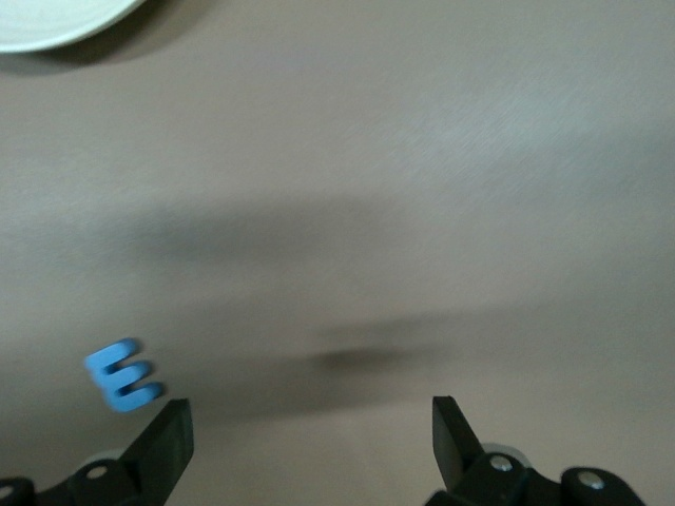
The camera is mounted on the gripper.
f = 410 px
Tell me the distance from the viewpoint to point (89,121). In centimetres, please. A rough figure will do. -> 20 centimetres.
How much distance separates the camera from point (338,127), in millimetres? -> 198 millimetres.
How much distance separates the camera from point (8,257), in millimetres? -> 213 millimetres.
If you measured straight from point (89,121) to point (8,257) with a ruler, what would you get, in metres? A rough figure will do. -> 0.09 metres.
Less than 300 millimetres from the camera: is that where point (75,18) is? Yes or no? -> Yes.
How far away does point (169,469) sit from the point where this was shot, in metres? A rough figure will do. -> 0.13 metres.
